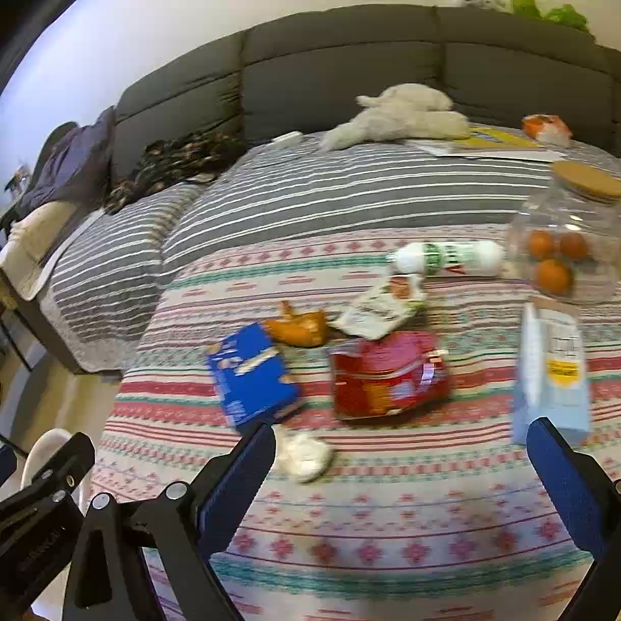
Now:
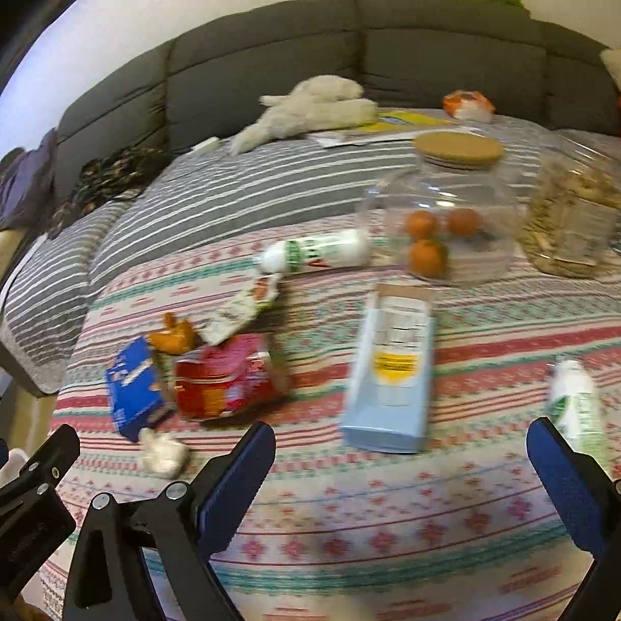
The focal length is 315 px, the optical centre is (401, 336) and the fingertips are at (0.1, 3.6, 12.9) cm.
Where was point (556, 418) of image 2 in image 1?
out of view
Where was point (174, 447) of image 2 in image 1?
[319, 447]
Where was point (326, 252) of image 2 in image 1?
[466, 259]
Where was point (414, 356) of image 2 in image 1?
[575, 363]
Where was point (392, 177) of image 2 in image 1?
[539, 198]
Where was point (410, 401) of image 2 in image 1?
[579, 402]
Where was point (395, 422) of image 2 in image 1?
[570, 419]
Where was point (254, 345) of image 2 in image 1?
[428, 343]
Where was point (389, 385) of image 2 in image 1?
[561, 388]
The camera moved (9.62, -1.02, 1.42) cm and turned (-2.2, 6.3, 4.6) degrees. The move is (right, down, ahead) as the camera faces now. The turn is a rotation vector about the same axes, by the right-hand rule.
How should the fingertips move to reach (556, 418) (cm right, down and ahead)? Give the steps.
Same point in image 1: out of view, so can't triangulate
Depth ~ 18.7 cm
Right of the camera ~ 10.4 cm
Down from the camera ~ 5.5 cm
Offset = (right, down, depth) - fingertips = (10.4, 5.5, 18.7) - (0.1, 3.6, 12.9) = (10.3, 1.9, 5.8) cm
If I closed now, would that point be between the fingertips? no
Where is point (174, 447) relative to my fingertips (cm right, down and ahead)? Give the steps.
Same point in image 1: (319, 447)
Lens distortion: too large to triangulate
Depth ~ 17.6 cm
Right of the camera ~ -16.6 cm
Down from the camera ~ 8.1 cm
Offset = (right, down, depth) - fingertips = (-16.6, 8.1, 17.6) - (0.1, 3.6, 12.9) = (-16.7, 4.5, 4.7) cm
If I closed now, would that point be between the fingertips? no
